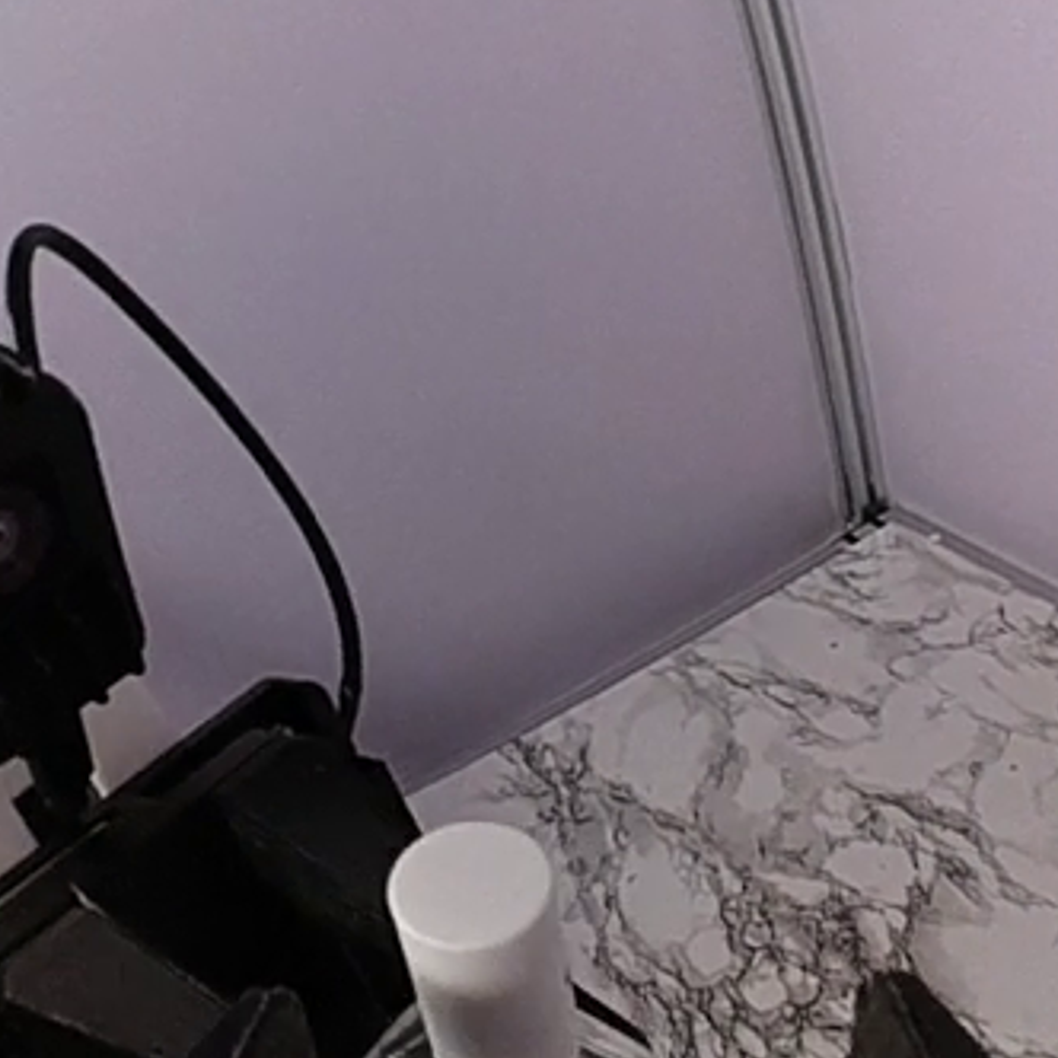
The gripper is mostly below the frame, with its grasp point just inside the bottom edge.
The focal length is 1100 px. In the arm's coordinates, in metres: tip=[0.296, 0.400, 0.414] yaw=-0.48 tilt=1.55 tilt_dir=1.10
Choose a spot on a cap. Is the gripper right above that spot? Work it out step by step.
Cap: pixel (485, 951)
Going straight down, the gripper lands at: (579, 1038)
Gap right in the picture ≈ -0.005 m
Gap up in the picture ≈ 0.001 m
Picture right, in the arm's axes = (cos(yaw), sin(yaw)) = (cos(-0.48), sin(-0.48)) = (0.887, -0.462)
Picture up, in the arm's axes = (-sin(yaw), cos(yaw)) = (0.462, 0.887)
Move = gap right · picture right + gap up · picture up = -0.005 · (0.887, -0.462) + 0.001 · (0.462, 0.887) = (-0.004, 0.003) m
Goal = tip + move = (0.296, 0.400) + (-0.004, 0.003) = (0.292, 0.403) m
Distance to move = √((-0.004)² + 0.003²) = 0.005 m
Lined up (within 0.02 m)? 0.005 < 0.02, so yes
